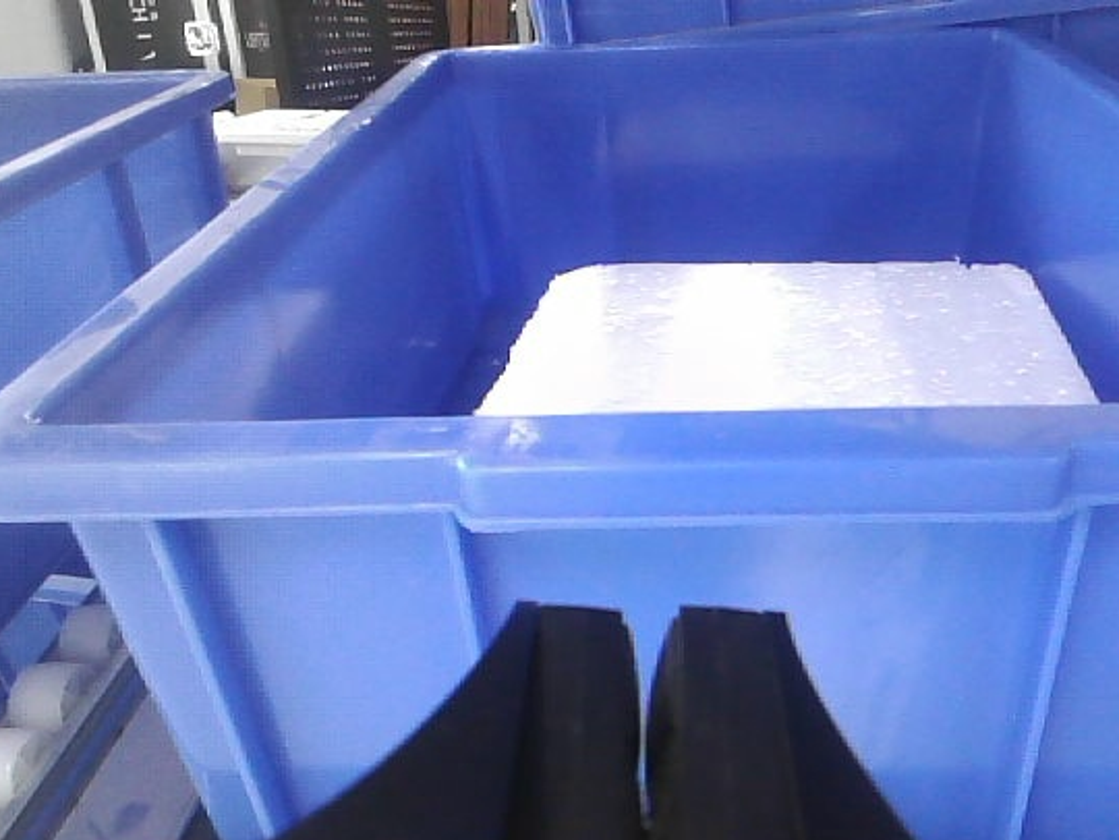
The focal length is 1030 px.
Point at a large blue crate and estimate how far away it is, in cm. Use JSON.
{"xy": [660, 478], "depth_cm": 20.4}
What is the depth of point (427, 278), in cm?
54.8
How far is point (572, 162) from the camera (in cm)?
64.0
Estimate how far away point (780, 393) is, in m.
0.408
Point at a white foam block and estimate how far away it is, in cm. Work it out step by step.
Location: (784, 332)
Edges: (517, 340), (1060, 330)
Apparent size = sqrt((1060 - 517)^2 + (340 - 330)^2) = 543 px
True size ≈ 23.8 cm
Depth = focal length * true size / apparent size = 1030 * 23.8 / 543 = 45.1 cm
